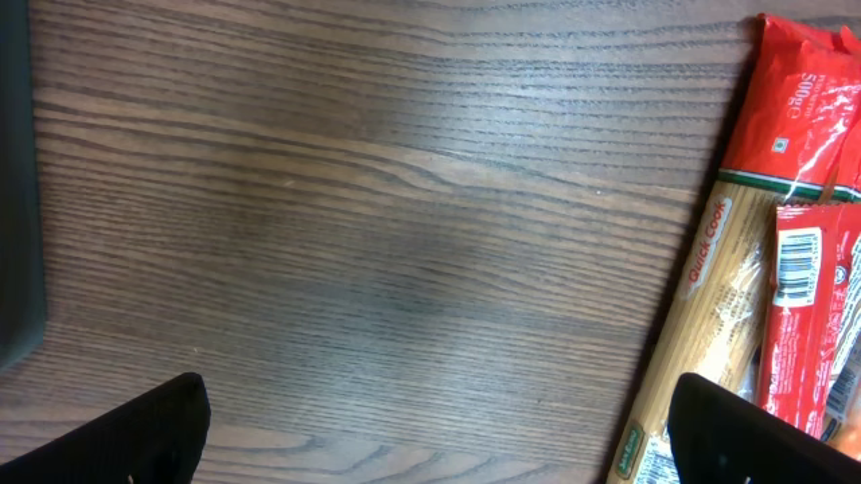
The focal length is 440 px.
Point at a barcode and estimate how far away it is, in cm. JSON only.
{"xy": [799, 242], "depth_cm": 17.4}
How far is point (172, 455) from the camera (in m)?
0.084
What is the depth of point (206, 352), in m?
0.226
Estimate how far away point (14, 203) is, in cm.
18.7
